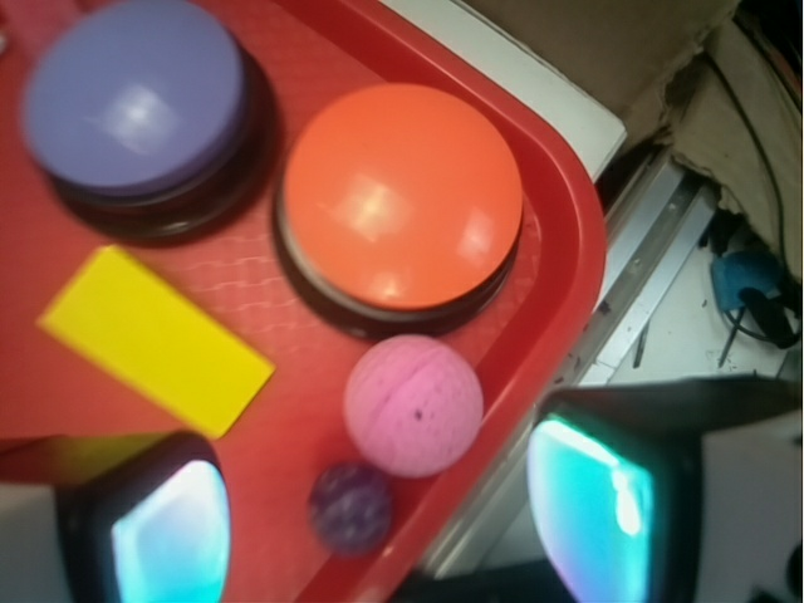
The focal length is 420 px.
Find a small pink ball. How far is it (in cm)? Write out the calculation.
Pixel: (415, 395)
Edge pixels: (363, 356), (461, 455)
Size in the image = sqrt((461 - 363)^2 + (455 - 356)^2) = 139 px
Physical size: about 3.9 cm
Distance = focal length * physical size / size in the image = 420 * 3.9 / 139 = 11.8 cm
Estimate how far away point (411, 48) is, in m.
0.148
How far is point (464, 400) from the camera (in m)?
0.113
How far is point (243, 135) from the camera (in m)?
0.130
